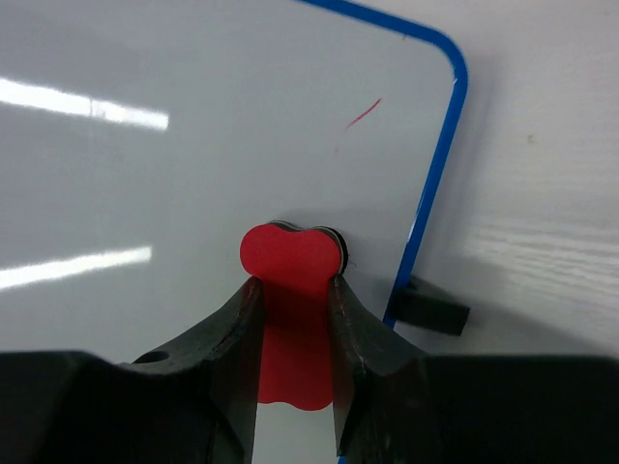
the eraser at pixel column 290, row 259 distance from viewpoint:
13 centimeters
farther target (point column 561, row 204, point column 459, row 272):
Point column 459, row 272
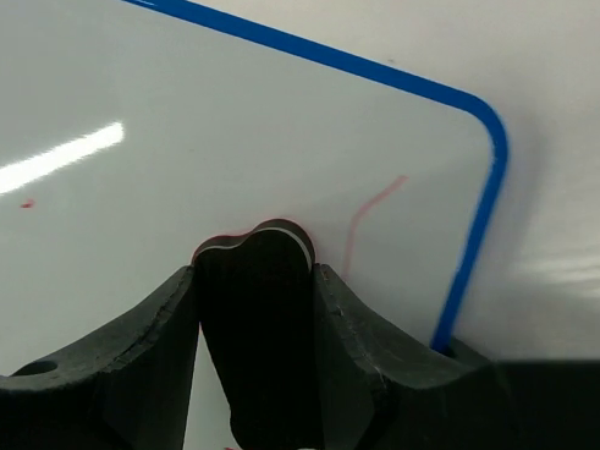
the board at pixel column 125, row 102 distance from viewpoint:
14 centimeters
farther target (the black eraser at pixel column 253, row 335, point column 482, row 221):
Point column 482, row 221
